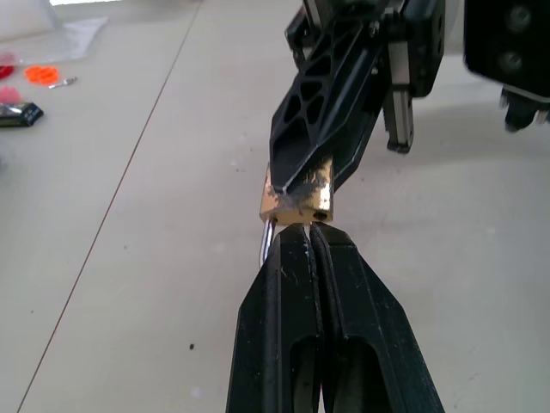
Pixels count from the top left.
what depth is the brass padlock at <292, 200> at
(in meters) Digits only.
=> 0.107
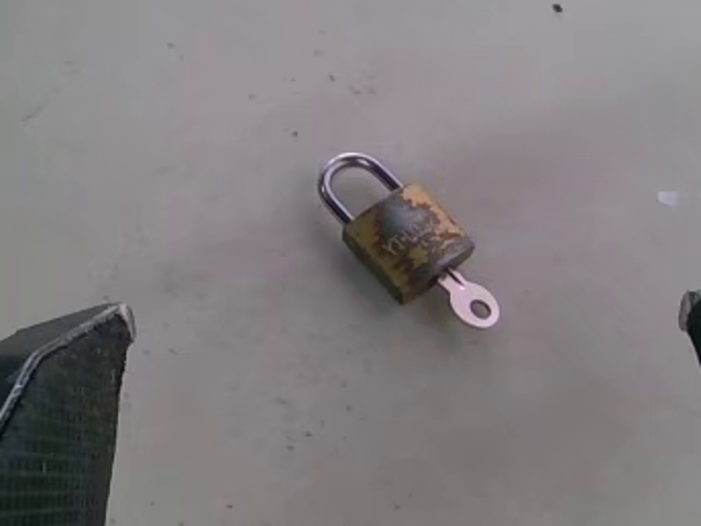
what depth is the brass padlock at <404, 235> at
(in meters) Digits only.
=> 0.198
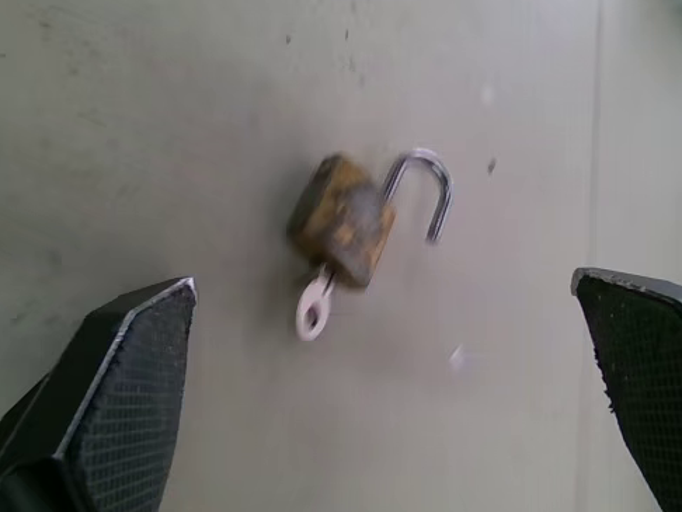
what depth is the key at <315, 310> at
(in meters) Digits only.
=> 0.125
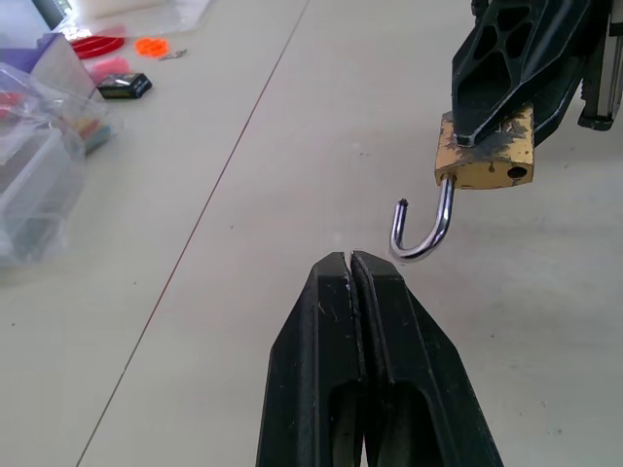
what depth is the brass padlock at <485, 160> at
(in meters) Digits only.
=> 0.096
